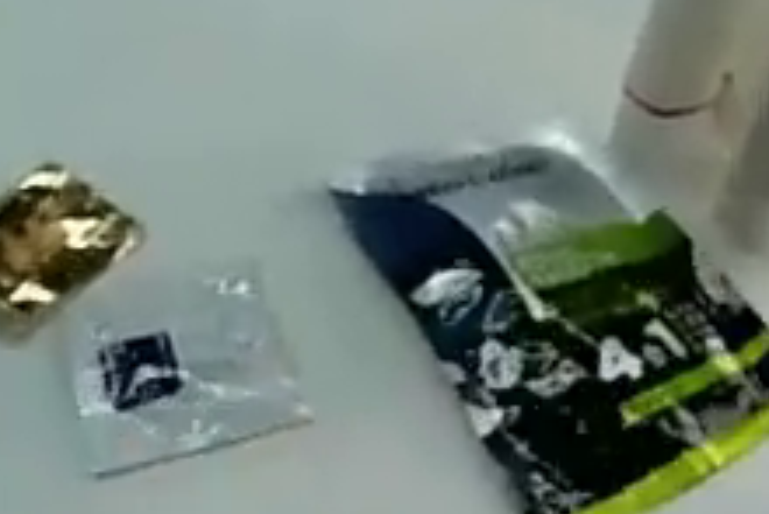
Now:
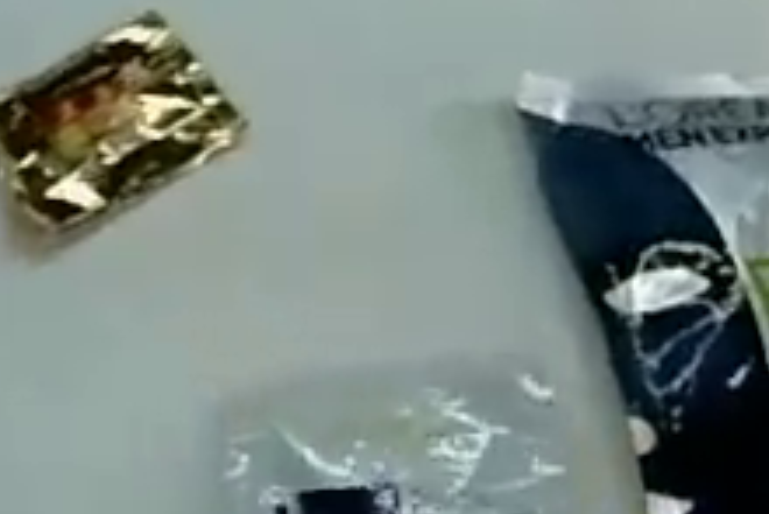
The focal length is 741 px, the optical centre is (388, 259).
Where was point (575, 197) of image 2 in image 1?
[379, 239]
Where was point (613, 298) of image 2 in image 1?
[417, 296]
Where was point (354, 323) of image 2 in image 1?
[248, 344]
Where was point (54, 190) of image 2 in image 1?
[15, 295]
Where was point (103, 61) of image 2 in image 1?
[22, 202]
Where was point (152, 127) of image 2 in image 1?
[76, 241]
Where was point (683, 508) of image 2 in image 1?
[497, 415]
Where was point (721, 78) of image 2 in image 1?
[474, 143]
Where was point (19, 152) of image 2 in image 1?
out of view
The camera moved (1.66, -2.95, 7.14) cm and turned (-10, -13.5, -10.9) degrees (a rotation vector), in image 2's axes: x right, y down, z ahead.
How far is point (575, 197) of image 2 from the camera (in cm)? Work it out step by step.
Match in image 1: (379, 239)
Lens distortion: small
Corrected for the turn = (379, 239) rotated by (10, 13.5, 10.9) degrees = (574, 121)
Parallax in y = 121 - 197 = -76 px
Pixels from centre = 121 - 259 = -138 px
Depth = (focal length * move down - pixels from centre * move ahead) / parallax = (741 * (-2.95) - (-138) * 7.14) / (-76) = (-2185.95 - (-985.32)) / (-76) = -1200.63 / (-76) = 15.8 cm
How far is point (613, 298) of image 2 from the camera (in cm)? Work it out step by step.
Match in image 1: (417, 296)
Lens distortion: small
Corrected for the turn = (417, 296) rotated by (10, 13.5, 10.9) degrees = (602, 188)
Parallax in y = 188 - 298 = -110 px
Pixels from centre = 188 - 259 = -71 px
Depth = (focal length * move down - pixels from centre * move ahead) / parallax = (741 * (-2.95) - (-71) * 7.14) / (-110) = (-2185.95 - (-506.94)) / (-110) = -1679.01 / (-110) = 15.3 cm
